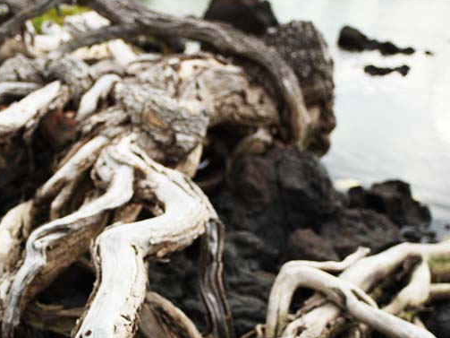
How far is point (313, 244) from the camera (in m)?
3.29
